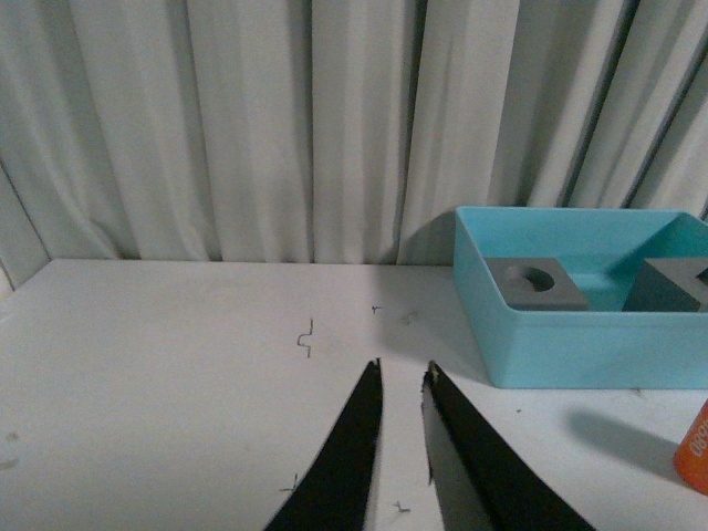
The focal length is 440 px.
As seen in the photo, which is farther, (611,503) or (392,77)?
(392,77)

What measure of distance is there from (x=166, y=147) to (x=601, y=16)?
0.512 metres

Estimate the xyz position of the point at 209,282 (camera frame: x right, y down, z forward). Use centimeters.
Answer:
(-19.7, 1.4, 60.4)

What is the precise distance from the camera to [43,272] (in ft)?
2.032

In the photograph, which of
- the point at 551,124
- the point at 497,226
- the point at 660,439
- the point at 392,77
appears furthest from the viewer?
the point at 497,226

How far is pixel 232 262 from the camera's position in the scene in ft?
2.136

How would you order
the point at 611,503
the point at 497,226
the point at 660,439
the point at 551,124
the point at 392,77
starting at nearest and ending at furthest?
the point at 611,503, the point at 660,439, the point at 392,77, the point at 551,124, the point at 497,226

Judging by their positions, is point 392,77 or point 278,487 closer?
point 278,487

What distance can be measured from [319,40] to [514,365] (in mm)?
394

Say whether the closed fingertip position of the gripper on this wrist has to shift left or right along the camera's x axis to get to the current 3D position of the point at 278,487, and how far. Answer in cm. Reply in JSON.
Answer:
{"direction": "left", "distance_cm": 7.0}

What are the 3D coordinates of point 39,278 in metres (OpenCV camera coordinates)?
(-0.437, 0.008, 0.608)

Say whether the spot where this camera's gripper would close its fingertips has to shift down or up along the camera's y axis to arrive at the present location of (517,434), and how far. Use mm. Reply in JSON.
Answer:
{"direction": "down", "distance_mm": 127}

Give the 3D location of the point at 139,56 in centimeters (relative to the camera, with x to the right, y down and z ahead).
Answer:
(-23.5, -23.6, 48.0)

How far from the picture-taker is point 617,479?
36.4 centimetres

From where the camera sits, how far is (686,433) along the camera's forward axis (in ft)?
1.205

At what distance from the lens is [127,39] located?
0.470 m

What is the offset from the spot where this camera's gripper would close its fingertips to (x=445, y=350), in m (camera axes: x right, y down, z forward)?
(0.094, 0.066, 0.396)

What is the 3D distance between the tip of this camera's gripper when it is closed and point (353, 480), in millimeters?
39

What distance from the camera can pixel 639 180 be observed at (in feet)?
1.946

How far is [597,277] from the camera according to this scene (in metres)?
0.630

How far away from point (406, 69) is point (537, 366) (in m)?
0.350

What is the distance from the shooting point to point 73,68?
502mm

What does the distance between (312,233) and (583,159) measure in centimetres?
37.7

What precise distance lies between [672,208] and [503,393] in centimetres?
38.5

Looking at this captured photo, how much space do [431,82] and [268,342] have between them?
1.137ft

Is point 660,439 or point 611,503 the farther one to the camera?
point 660,439

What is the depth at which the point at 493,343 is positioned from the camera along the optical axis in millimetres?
438
